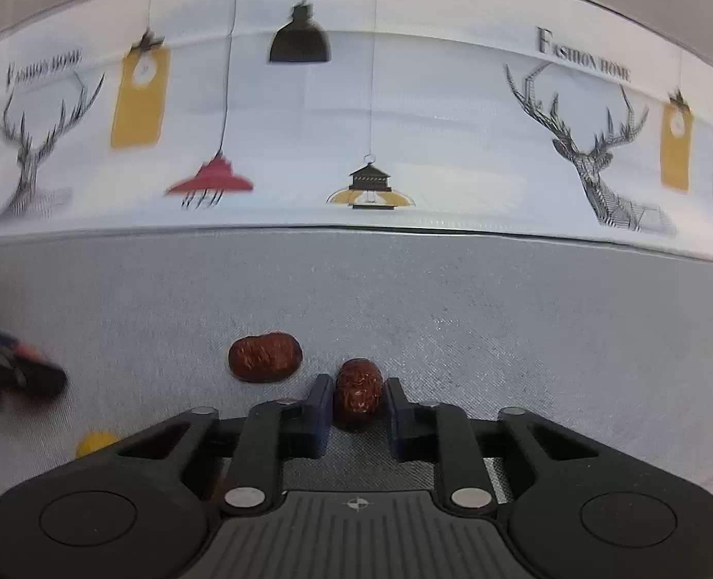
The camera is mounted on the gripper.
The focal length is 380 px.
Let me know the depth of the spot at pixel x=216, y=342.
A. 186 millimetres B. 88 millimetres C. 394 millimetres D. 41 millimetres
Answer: A
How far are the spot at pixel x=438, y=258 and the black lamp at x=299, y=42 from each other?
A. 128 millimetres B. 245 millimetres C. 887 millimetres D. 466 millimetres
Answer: B
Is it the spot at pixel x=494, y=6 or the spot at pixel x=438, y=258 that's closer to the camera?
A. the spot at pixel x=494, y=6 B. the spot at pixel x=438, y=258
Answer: B
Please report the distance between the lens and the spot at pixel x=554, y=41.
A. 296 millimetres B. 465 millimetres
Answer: A
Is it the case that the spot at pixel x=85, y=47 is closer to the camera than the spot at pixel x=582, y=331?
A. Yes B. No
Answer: B
